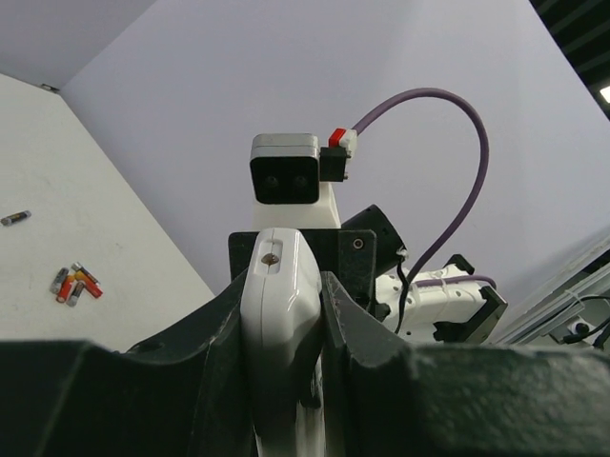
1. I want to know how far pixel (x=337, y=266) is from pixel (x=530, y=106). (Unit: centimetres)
75.8 centimetres
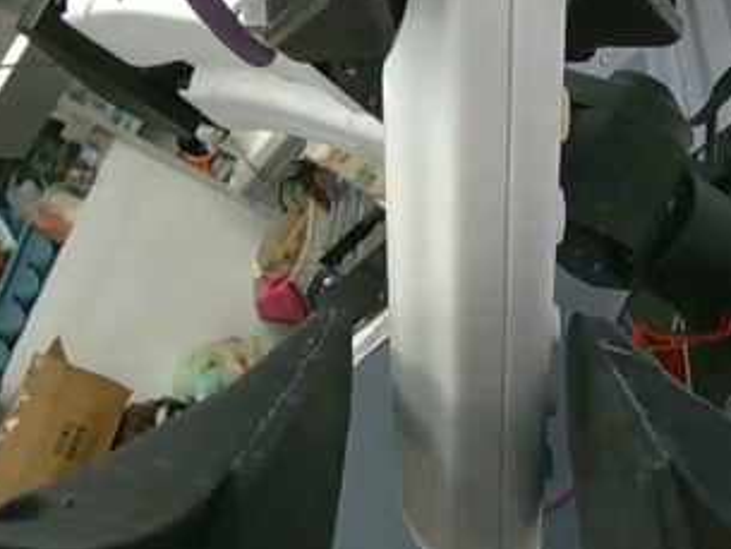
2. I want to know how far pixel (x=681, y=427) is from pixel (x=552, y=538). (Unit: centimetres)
44.7 centimetres
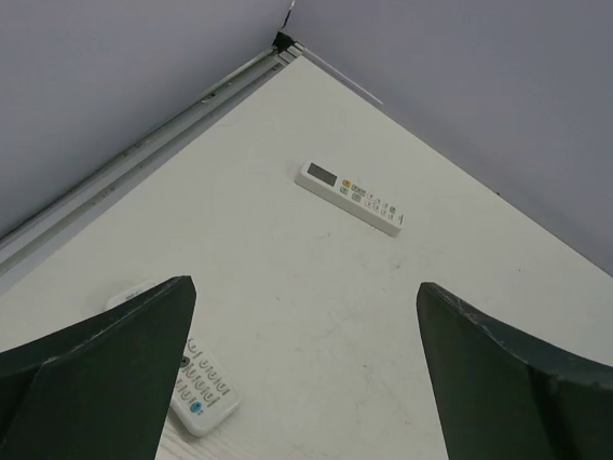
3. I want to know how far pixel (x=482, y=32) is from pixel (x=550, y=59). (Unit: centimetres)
10.2 centimetres
